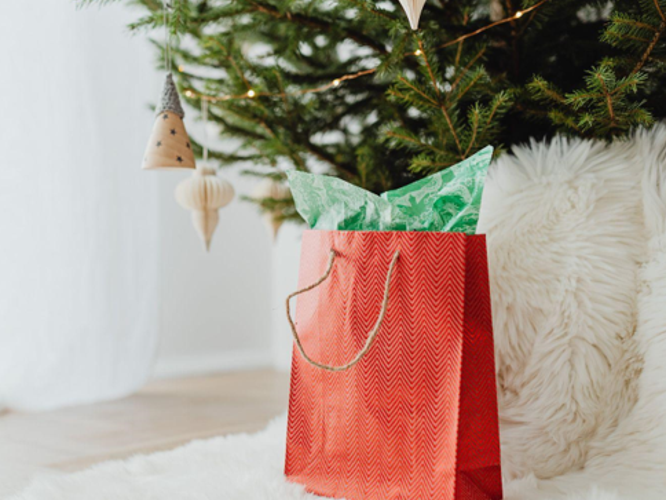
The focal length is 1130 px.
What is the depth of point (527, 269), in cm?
108.4
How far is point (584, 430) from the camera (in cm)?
105.9
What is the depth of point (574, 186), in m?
1.085
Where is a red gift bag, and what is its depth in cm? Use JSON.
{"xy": [395, 371], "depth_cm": 98.0}
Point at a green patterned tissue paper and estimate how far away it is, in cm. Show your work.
Pixel: (398, 204)
Edge pixels: (296, 207), (480, 196)
Apparent size = sqrt((480 - 296)**2 + (207 - 196)**2) = 184 px
True size ~ 16.7 cm
Distance = focal length * true size / apparent size = 1130 * 16.7 / 184 = 102.6 cm
